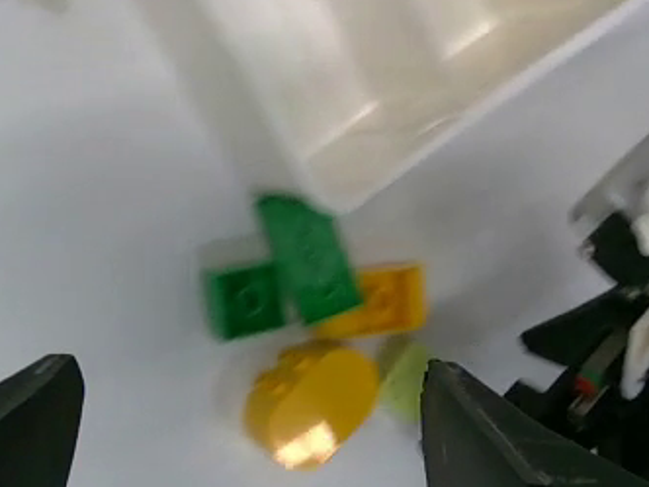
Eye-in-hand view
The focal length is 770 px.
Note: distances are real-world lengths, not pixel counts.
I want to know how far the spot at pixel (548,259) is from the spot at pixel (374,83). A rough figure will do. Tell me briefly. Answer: 0.15m
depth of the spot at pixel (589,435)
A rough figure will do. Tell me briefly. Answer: Approximately 0.28m.
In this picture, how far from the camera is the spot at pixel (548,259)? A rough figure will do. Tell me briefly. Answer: 0.45m, roughly.
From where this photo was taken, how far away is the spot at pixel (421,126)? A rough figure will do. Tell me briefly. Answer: I'd estimate 0.32m.
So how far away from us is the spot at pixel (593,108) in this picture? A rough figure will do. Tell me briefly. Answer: Estimated at 0.46m.
